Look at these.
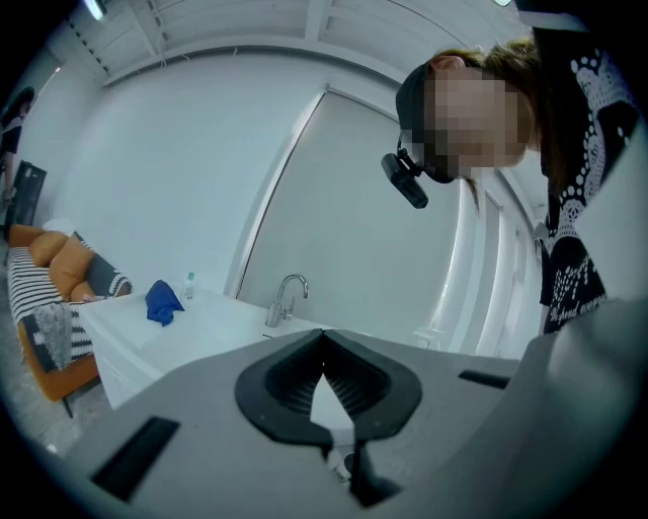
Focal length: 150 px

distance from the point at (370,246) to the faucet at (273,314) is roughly 70.0 centimeters
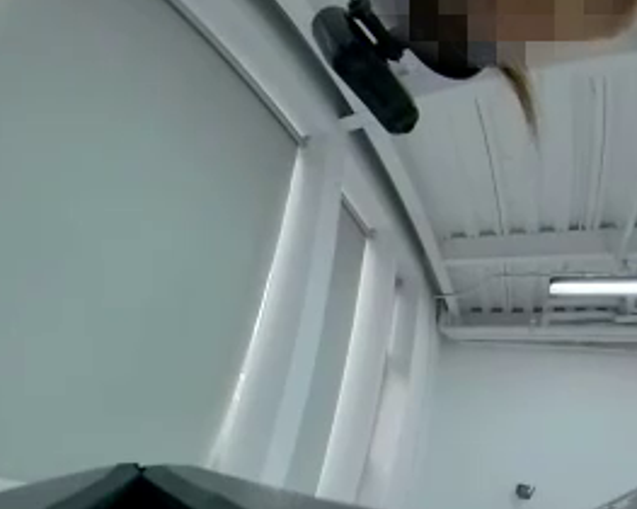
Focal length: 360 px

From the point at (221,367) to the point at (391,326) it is 229.4 centimeters.
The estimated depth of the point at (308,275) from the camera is 174.0 centimeters.
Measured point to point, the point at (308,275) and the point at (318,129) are 87.0 centimeters apart.
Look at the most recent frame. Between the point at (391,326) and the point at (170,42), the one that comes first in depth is the point at (170,42).
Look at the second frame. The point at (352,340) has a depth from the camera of 262.4 centimeters.
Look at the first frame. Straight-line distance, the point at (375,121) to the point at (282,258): 137.7 centimeters.
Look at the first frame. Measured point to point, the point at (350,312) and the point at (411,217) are 82.8 centimeters apart.
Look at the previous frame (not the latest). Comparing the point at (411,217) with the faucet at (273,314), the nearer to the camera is the faucet at (273,314).
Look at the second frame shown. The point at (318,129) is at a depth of 211.7 centimeters.
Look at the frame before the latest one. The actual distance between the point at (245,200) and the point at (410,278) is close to 116.8 centimeters.
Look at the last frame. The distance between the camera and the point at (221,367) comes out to 138.7 centimeters.
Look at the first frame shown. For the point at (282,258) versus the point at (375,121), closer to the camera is the point at (282,258).
